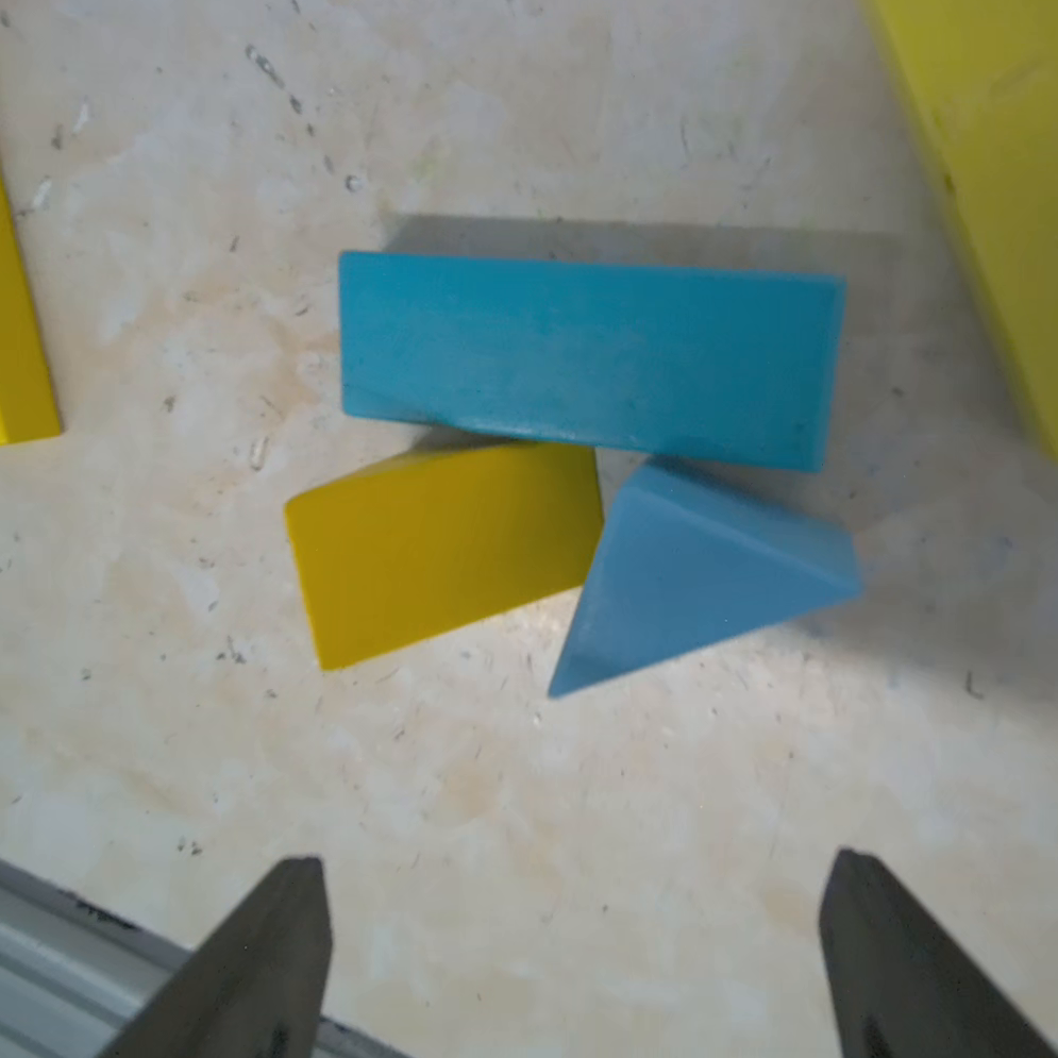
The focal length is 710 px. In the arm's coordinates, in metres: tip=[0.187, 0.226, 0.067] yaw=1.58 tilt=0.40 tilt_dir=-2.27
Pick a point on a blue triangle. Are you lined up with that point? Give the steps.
Blue triangle: pixel (712, 566)
Where the gripper would land: (666, 678)
Gap right in the image ≈ 0.012 m
Gap up in the image ≈ 0.033 m
Image right, in the arm's axes = (cos(yaw), sin(yaw)) = (cos(1.58), sin(1.58)) = (-0.009, 1.000)
Image up, in the arm's axes = (-sin(yaw), cos(yaw)) = (-1.000, -0.009)
Move = gap right × image right + gap up × image up = 0.012 × (-0.009, 1.000) + 0.033 × (-1.000, -0.009) = (-0.033, 0.012) m
New position = tip + move = (0.187, 0.226) + (-0.033, 0.012) = (0.154, 0.238) m
Distance to move = √((-0.033)² + 0.012²) = 0.035 m
Lined up (within 0.02 m)? 0.035 ≥ 0.02, so no
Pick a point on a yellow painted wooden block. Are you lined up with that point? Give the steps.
Yellow painted wooden block: pixel (1024, 47)
Where the gripper would land: (666, 678)
Gap right in the image ≈ 0.049 m
Gap up in the image ≈ 0.101 m
Image right, in the arm's axes = (cos(yaw), sin(yaw)) = (cos(1.58), sin(1.58)) = (-0.009, 1.000)
Image up, in the arm's axes = (-sin(yaw), cos(yaw)) = (-1.000, -0.009)
Move = gap right × image right + gap up × image up = 0.049 × (-0.009, 1.000) + 0.101 × (-1.000, -0.009) = (-0.101, 0.048) m
New position = tip + move = (0.187, 0.226) + (-0.101, 0.048) = (0.086, 0.274) m
Distance to move = √((-0.101)² + 0.048²) = 0.112 m
Lined up (within 0.02 m)? 0.112 ≥ 0.02, so no
